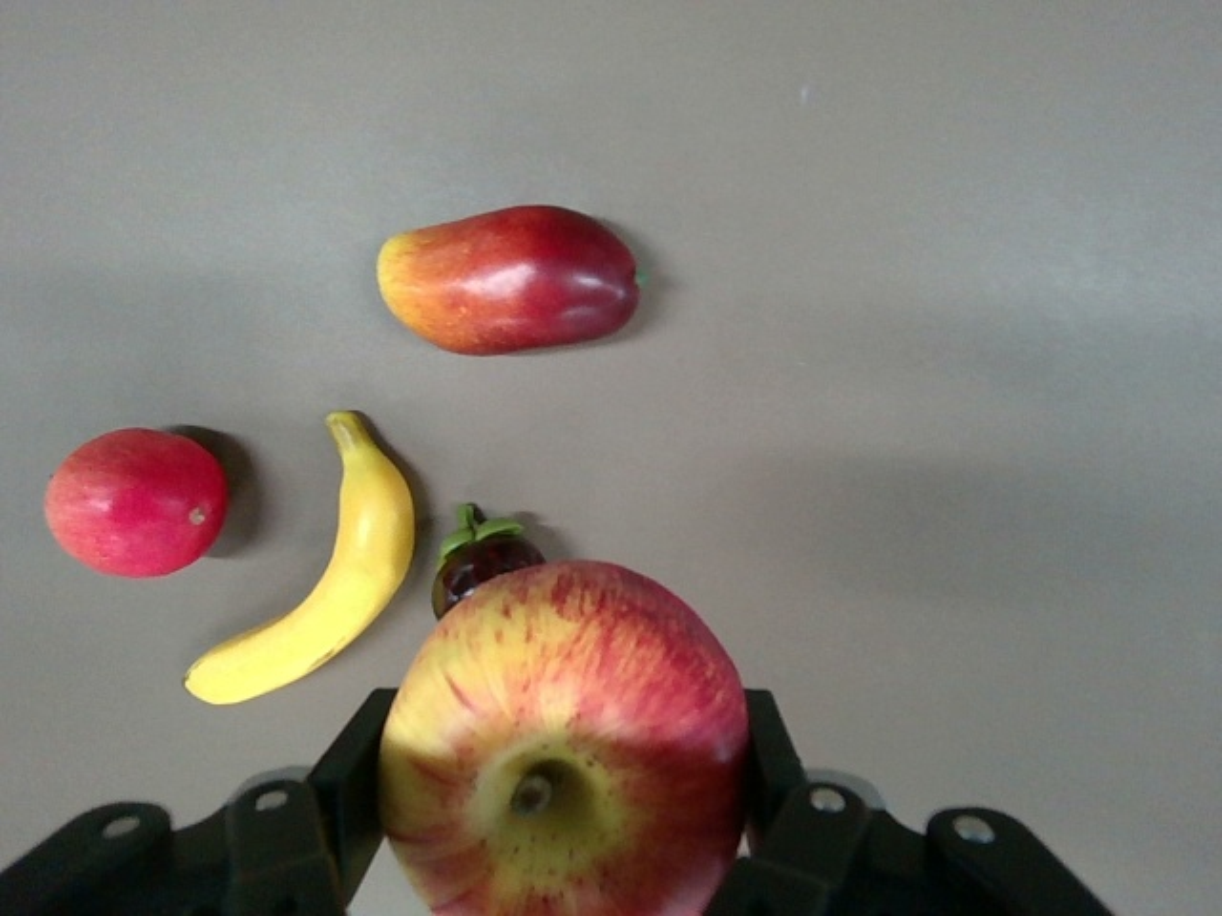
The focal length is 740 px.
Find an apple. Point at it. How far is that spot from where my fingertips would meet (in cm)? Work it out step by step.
Where the fingertips would meet: at (570, 745), depth ≈ 16.4 cm
Apple: at (562, 758), depth ≈ 12.1 cm
Forward = object depth - fingertip depth = 12.1 - 16.4 = -4.3 cm
Right of the fingertips ≈ 0.1 cm
Down from the fingertips ≈ -1.4 cm
Distance = √(forward² + right² + down²) = √((-4.3)² + 0.1² + (-1.4)²) = 4.5 cm
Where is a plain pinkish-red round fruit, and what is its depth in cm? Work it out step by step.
Location: (138, 500)
Edge pixels: (135, 428), (135, 577)
Size in pixels = 577 - 428 = 149 px
True size ≈ 7.5 cm
Depth = focal length × true size / size in pixels = 740 × 7.5 / 149 = 37.2 cm
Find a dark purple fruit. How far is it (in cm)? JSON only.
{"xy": [485, 548], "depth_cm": 36.4}
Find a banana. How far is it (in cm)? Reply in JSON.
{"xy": [287, 647], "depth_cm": 39.6}
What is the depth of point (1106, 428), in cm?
35.8
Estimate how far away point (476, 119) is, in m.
0.355
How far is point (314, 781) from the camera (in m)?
0.118
